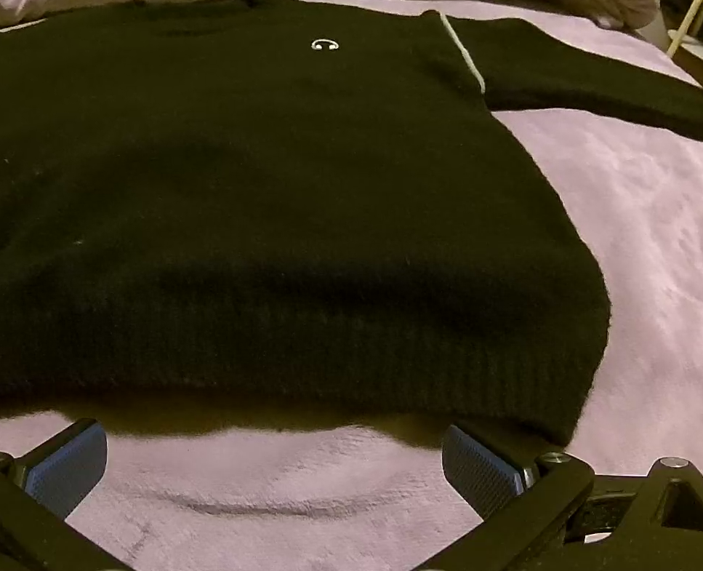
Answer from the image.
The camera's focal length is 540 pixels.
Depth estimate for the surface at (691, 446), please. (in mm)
It's about 243 mm away.
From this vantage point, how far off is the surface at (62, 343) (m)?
It's about 0.221 m away.
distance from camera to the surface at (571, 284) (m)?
Around 0.279 m.
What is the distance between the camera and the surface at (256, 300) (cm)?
That's 23.6 cm.
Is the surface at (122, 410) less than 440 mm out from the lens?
Yes.
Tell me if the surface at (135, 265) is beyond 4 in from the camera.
Yes.
